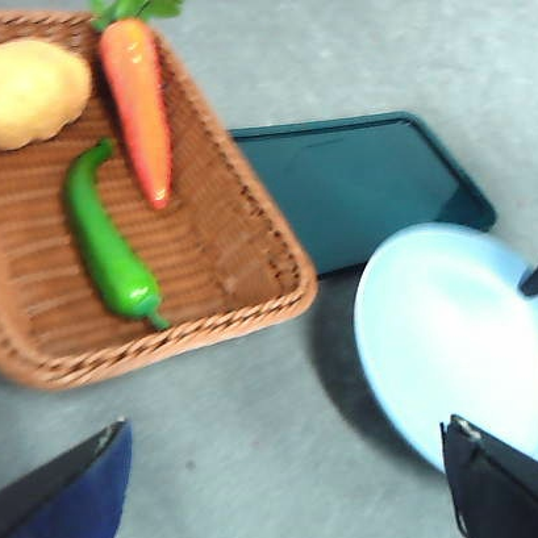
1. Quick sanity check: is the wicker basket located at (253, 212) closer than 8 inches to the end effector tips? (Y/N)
N
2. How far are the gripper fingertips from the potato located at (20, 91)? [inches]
About 14.2 inches.
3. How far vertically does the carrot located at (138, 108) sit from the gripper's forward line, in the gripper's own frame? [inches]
Go 2.4 inches up.
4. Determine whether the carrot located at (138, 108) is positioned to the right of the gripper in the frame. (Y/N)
N
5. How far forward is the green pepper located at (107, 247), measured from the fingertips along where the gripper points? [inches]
9.9 inches in the pointing direction.
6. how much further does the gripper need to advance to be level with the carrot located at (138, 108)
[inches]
Around 13.8 inches forward.
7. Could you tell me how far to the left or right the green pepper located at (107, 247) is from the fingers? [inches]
4.4 inches left or so.
